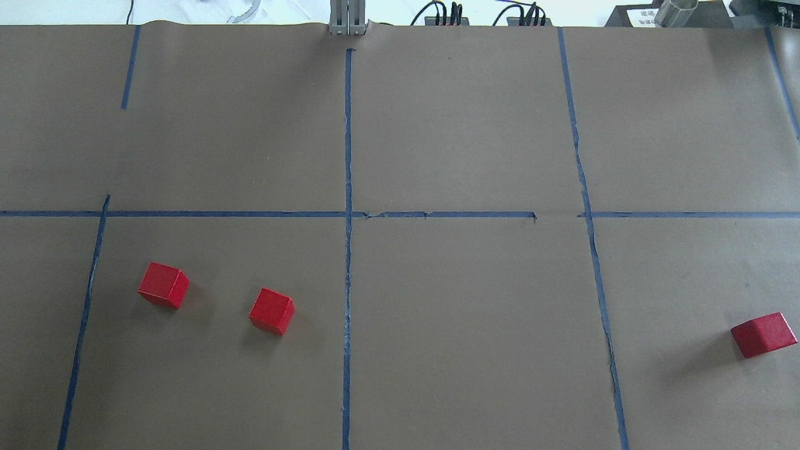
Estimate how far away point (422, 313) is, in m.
0.843
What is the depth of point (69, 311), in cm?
83.2
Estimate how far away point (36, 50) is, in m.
1.022
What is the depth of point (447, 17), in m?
1.120
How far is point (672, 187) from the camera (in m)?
0.929
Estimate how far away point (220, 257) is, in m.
0.872
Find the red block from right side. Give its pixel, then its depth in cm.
(760, 336), 78.3 cm
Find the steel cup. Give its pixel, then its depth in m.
(671, 13), 1.074 m
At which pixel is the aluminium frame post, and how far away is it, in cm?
(347, 17), 98.9 cm
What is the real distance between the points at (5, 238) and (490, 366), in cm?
79.7
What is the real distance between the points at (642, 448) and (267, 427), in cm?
53.5
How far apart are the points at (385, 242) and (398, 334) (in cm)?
15.5
